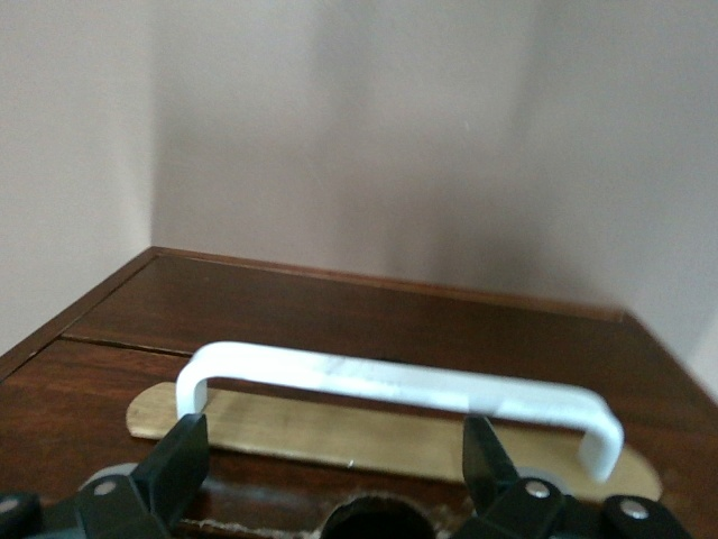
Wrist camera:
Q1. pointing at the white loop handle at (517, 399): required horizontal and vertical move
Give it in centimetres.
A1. Adjust 6.5 centimetres right and 1.9 centimetres up.

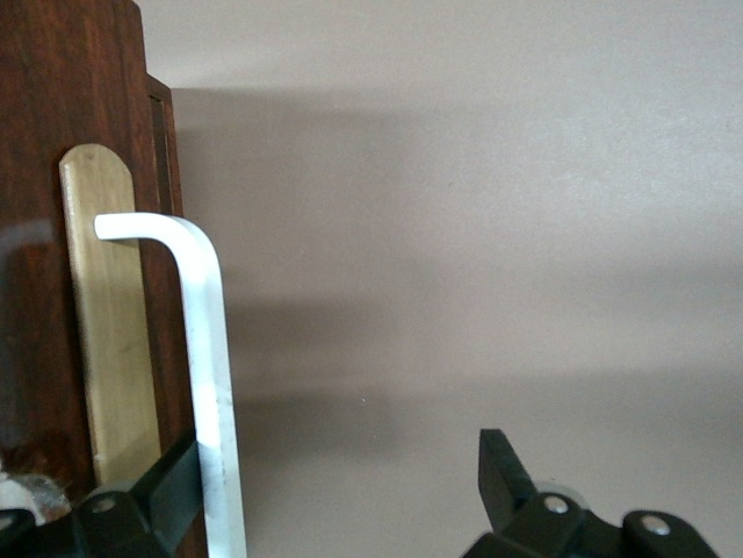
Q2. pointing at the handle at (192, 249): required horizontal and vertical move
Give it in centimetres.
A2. Adjust 4.2 centimetres left and 7.5 centimetres up.

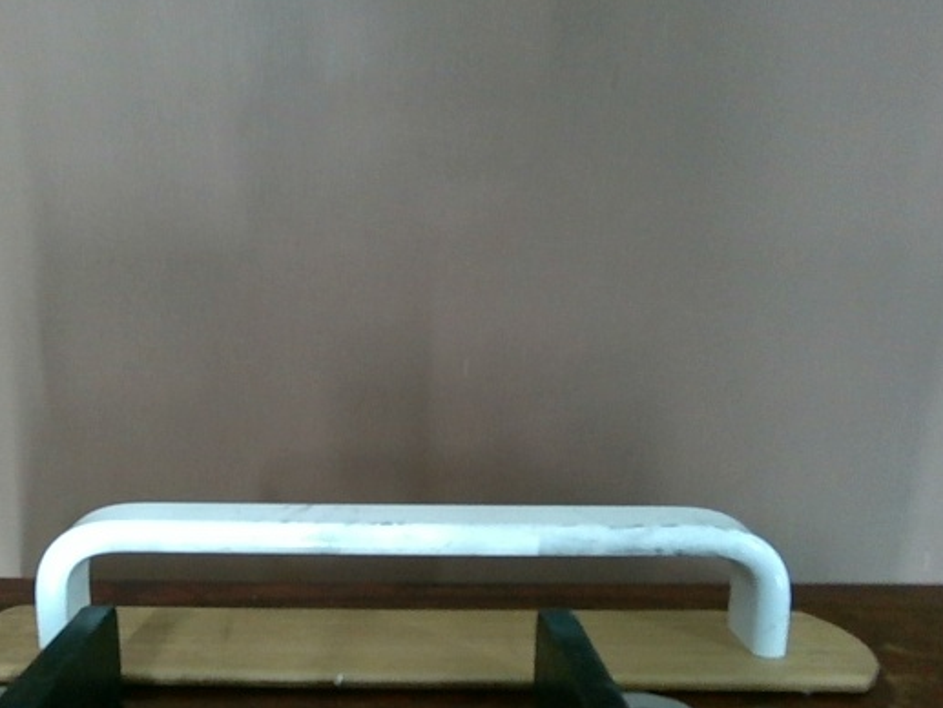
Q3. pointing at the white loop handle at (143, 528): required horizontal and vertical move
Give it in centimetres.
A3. Adjust 4.4 centimetres left and 2.7 centimetres up.

